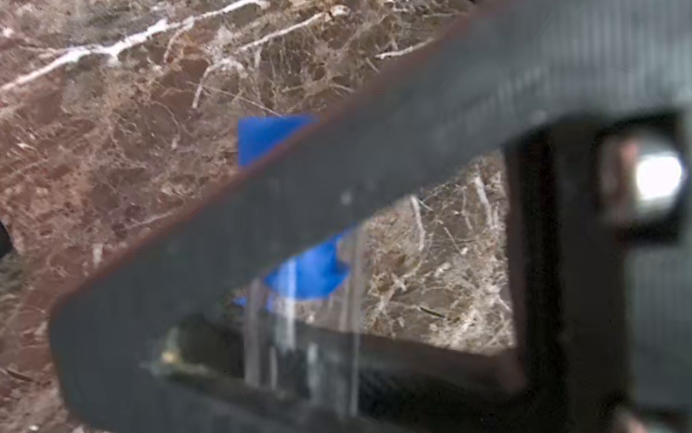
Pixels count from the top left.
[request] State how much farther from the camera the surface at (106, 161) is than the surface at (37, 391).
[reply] 9.3 centimetres
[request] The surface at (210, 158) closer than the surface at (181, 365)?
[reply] no
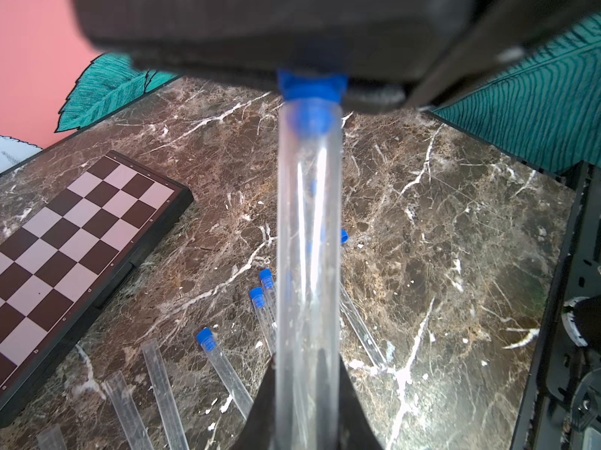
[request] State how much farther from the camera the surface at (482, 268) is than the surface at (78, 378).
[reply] 8.3 centimetres
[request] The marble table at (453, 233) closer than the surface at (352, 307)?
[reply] no
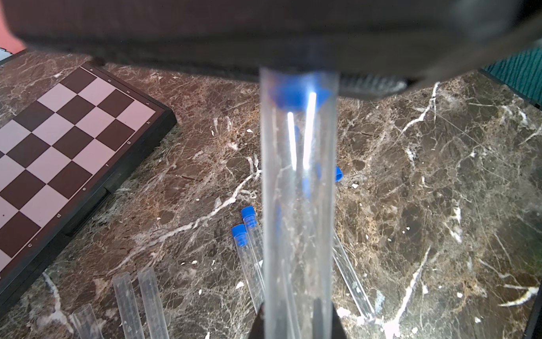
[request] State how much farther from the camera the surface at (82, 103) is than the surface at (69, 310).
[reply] 6.6 centimetres
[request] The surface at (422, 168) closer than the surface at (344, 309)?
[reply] no
